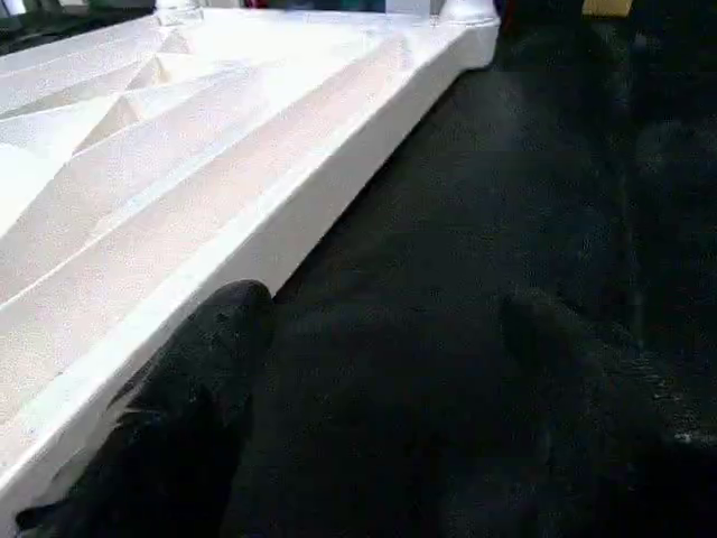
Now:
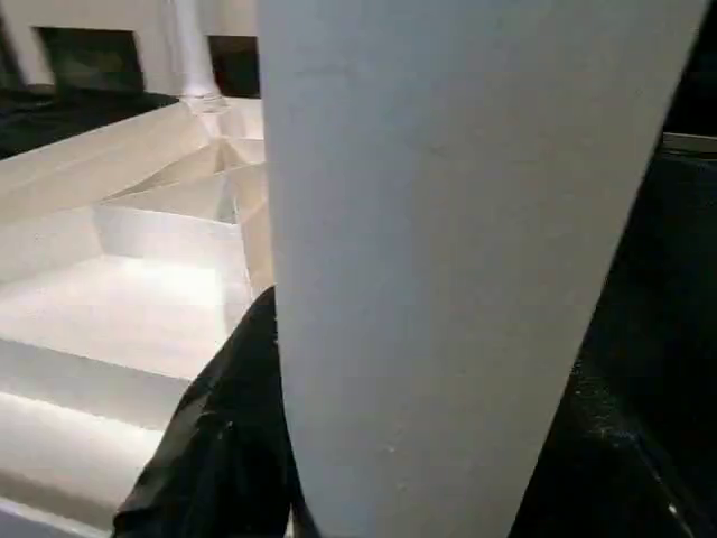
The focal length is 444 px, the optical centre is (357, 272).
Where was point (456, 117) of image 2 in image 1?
out of view
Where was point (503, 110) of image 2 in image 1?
out of view
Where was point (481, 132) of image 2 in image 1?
out of view
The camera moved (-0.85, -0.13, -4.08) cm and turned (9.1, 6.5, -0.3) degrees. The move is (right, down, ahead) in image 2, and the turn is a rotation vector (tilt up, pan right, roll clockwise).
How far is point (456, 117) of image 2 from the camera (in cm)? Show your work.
Same point in image 1: out of view, so can't triangulate
Estimated depth ≈ 4.4 cm
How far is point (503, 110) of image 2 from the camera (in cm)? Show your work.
Same point in image 1: out of view, so can't triangulate
Estimated depth ≈ 4.4 cm
